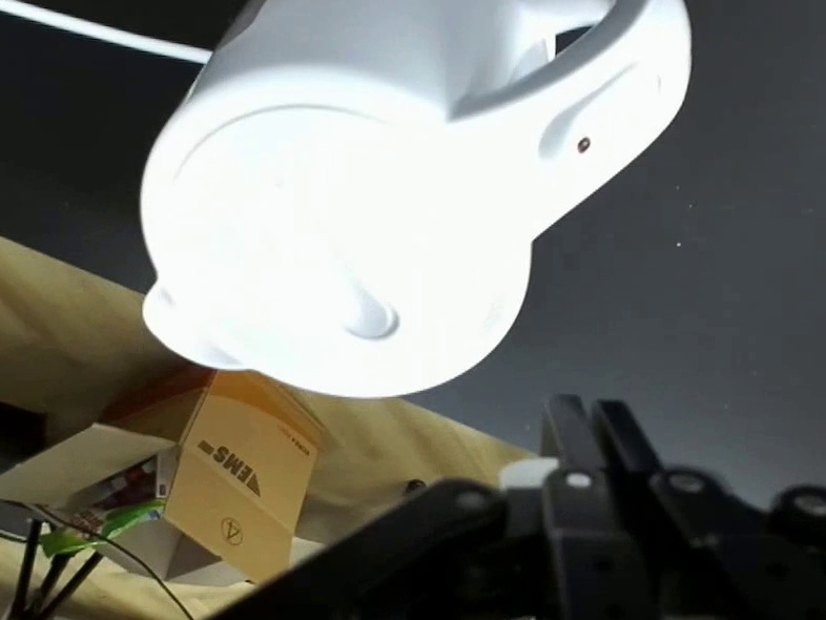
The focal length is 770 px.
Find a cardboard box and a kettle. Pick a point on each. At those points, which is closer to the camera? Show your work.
Cardboard box: pixel (247, 466), depth ≈ 152.1 cm
Kettle: pixel (330, 245), depth ≈ 23.2 cm
Compare the depths: 23.2 < 152.1
Closer: kettle
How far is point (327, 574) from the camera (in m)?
0.10
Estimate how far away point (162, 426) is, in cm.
150.0
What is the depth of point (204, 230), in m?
0.23
